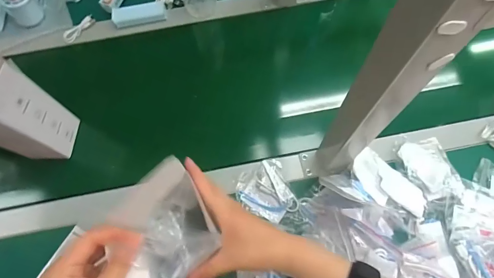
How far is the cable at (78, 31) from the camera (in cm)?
63.8
